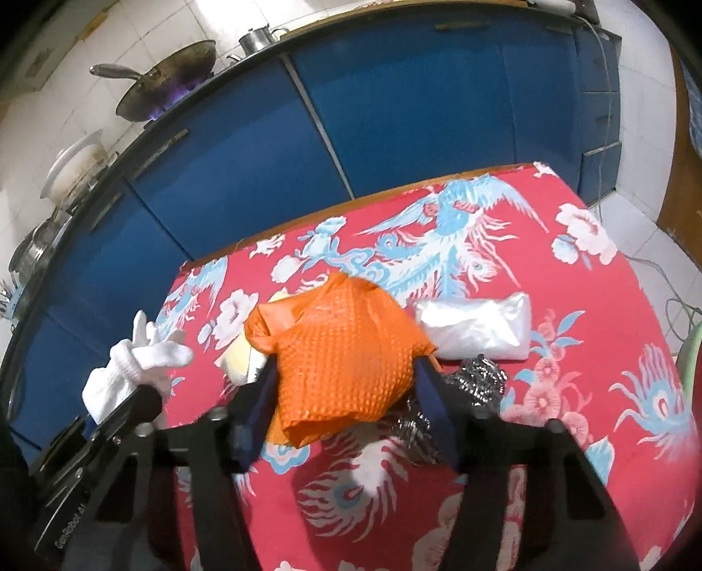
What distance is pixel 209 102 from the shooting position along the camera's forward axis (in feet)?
1.104

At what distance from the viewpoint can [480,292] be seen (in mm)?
173

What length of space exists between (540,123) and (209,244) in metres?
0.911

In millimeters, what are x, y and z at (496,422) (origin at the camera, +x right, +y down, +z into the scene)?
(45, 40, 67)

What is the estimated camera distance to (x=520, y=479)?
0.092m

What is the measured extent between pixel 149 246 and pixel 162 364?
0.520 metres

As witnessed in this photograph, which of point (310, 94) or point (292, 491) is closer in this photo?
point (292, 491)

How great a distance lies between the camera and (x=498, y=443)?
59 millimetres

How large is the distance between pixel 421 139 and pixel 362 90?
16.7 centimetres

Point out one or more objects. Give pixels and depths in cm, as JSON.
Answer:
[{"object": "orange plastic bag", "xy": [346, 351], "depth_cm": 9.6}, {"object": "red-clothed worktop", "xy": [570, 395], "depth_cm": 10.5}]

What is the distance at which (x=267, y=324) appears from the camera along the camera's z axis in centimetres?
11.8

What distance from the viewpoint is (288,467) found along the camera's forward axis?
146 millimetres

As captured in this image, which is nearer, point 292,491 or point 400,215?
point 292,491

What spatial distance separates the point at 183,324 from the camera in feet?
0.986

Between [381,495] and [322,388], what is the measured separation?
91 millimetres

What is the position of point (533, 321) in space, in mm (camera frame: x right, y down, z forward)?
(118, 19, 143)

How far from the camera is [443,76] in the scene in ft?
1.293

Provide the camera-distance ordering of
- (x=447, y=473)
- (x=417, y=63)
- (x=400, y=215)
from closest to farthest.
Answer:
(x=447, y=473) < (x=400, y=215) < (x=417, y=63)
